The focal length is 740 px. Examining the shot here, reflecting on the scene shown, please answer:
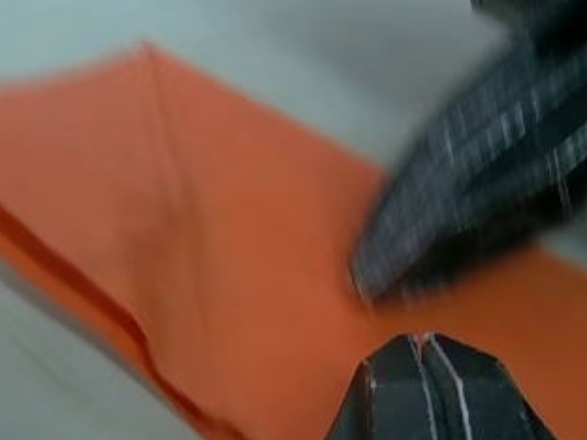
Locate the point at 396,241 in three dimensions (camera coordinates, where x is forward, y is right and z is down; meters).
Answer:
(0.127, 0.018, 0.004)

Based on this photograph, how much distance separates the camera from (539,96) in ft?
0.412

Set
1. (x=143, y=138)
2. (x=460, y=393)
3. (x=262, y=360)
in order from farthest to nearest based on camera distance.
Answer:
(x=143, y=138) → (x=262, y=360) → (x=460, y=393)

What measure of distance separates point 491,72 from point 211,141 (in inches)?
2.28

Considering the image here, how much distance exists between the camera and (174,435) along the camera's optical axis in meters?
0.113

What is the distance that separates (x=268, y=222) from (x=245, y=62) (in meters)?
0.053

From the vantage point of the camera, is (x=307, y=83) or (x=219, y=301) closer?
(x=219, y=301)

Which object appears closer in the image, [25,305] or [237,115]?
[25,305]

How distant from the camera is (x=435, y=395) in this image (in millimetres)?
71

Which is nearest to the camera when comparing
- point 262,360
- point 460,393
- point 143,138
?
point 460,393

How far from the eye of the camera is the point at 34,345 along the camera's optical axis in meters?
0.124

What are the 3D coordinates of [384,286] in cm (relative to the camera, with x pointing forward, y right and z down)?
(12.6, 1.6, 1.2)

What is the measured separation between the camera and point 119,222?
135 millimetres

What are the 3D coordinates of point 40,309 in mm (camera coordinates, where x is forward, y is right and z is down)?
(128, -43, 15)

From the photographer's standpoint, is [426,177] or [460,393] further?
[426,177]

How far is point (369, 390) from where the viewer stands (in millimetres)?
72

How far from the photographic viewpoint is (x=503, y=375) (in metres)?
0.074

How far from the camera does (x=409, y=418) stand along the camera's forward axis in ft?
0.223

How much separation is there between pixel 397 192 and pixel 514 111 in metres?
0.024

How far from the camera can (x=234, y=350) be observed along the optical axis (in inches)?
4.75

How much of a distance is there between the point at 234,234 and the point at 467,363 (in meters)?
0.070

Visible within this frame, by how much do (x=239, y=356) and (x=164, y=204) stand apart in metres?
0.035
